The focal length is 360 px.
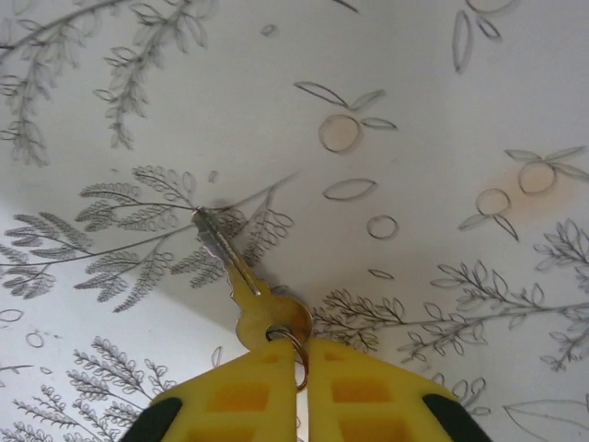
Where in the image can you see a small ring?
(300, 353)

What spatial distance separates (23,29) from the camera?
86mm

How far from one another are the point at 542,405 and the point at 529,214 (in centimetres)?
4.8

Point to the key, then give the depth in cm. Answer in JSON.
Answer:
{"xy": [262, 313], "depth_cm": 9.1}

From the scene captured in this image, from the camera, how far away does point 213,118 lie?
82 millimetres

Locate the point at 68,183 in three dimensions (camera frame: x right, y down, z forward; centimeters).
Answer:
(-6.2, -1.0, 9.6)

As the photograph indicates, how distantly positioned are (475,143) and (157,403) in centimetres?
7.7

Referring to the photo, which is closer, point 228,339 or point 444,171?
point 444,171

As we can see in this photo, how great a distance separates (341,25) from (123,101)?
5.3cm

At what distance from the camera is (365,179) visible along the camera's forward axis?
0.08 meters

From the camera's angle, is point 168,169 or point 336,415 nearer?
point 336,415

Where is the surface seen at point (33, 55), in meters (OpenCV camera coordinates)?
(-0.065, -0.040, 0.087)

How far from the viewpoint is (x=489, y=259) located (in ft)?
0.25

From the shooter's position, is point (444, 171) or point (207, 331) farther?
point (207, 331)

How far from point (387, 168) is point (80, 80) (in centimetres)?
7.6

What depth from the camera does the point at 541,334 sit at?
3.13 inches

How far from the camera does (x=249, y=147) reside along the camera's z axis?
82mm

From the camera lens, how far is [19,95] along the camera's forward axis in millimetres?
91

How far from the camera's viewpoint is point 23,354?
0.393ft
